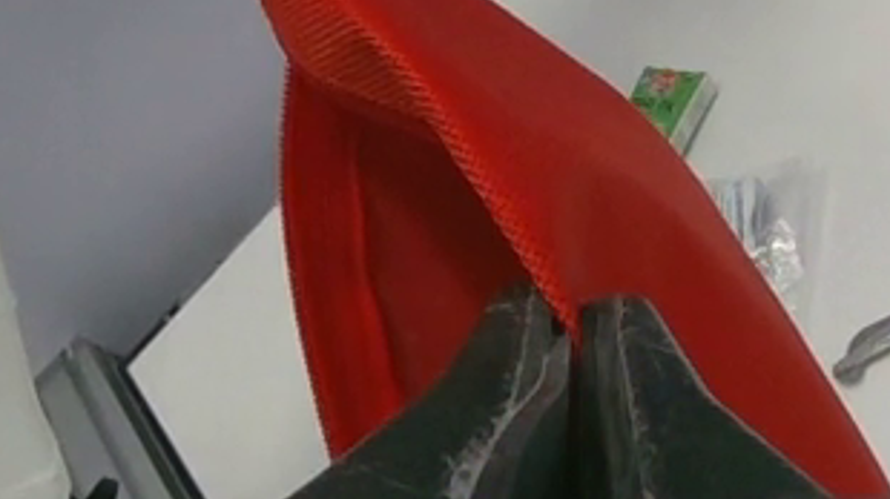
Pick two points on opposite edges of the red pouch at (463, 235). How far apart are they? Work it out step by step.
Physical span ≈ 6.7 cm
Opposite edges: (301, 343), (644, 117)
Span in the image = sqrt((644 - 301)^2 + (343 - 117)^2) = 411 px
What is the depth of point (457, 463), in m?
0.089
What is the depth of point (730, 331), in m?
0.177
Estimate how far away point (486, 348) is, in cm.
11.9
